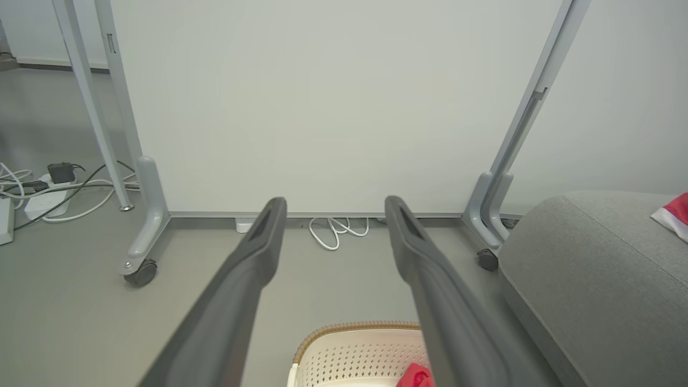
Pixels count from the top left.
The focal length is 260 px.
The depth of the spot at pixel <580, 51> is 64.7 cm.
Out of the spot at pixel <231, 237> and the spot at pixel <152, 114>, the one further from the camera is the spot at pixel <231, 237>.
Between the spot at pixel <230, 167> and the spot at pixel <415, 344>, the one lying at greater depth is the spot at pixel <230, 167>.
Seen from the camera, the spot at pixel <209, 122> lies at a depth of 61.0 cm.
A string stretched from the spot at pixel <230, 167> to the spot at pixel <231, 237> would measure 22.3 cm.
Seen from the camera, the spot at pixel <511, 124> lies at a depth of 73.8 cm.
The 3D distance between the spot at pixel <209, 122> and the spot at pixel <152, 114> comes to 12.3 cm.
